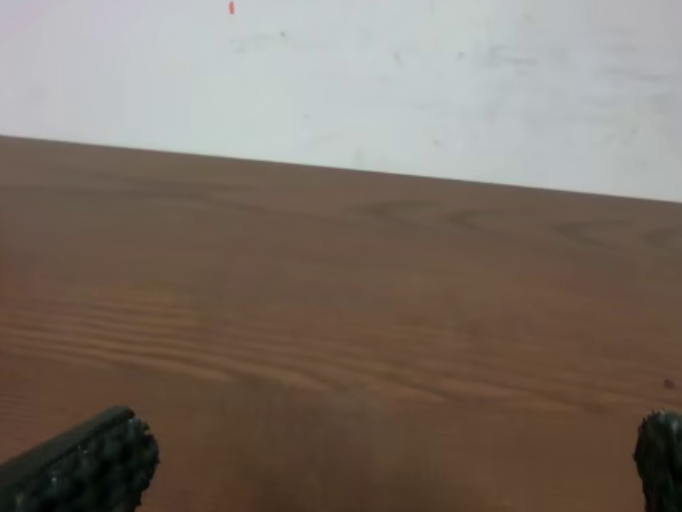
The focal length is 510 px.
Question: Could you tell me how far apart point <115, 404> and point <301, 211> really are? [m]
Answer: About 0.26 m.

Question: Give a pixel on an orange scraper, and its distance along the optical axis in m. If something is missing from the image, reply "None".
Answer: None

